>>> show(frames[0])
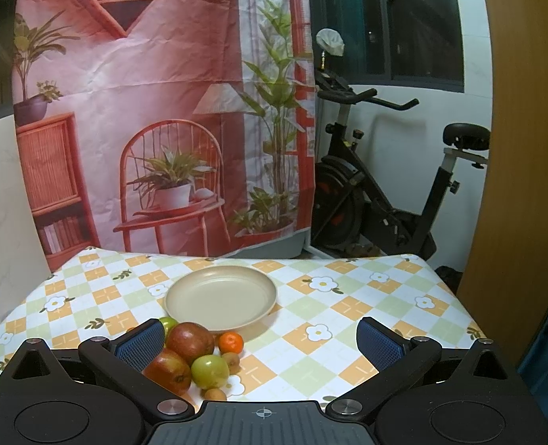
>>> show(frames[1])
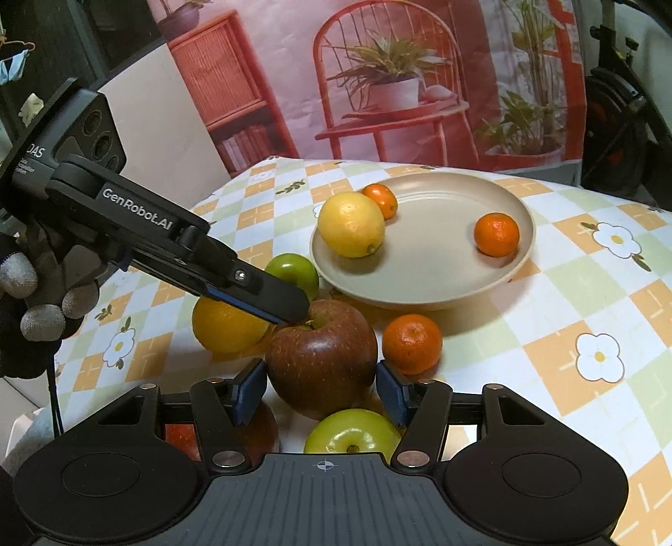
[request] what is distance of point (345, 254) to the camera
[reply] 257 mm
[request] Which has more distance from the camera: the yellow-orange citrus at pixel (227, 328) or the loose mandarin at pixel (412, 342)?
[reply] The yellow-orange citrus
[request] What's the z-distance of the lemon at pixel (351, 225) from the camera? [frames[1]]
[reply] 243 mm
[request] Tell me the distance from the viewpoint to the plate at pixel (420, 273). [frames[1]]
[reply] 238 mm
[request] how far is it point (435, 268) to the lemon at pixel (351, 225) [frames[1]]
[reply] 75 mm
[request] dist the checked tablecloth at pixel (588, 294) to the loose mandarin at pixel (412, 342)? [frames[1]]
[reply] 147 mm
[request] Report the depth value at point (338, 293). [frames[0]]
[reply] 527 mm
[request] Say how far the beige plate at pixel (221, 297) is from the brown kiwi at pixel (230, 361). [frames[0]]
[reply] 173 mm
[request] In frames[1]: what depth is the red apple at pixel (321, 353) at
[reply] 126 mm
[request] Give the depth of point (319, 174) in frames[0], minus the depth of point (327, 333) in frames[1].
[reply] 1400 mm
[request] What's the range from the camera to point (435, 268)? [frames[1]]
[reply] 237 mm
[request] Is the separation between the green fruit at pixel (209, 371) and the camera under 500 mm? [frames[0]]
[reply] Yes
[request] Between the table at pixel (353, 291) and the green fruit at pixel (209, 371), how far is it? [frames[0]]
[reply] 320 mm
